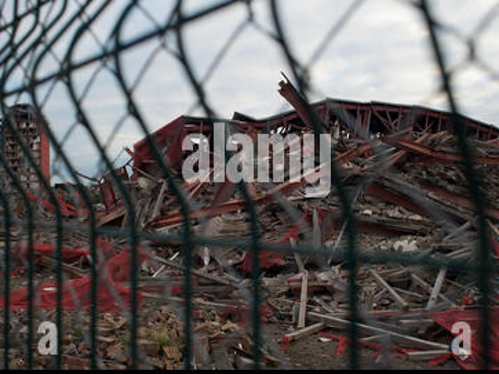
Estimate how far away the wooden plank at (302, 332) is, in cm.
405.9
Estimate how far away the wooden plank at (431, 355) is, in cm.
349.2
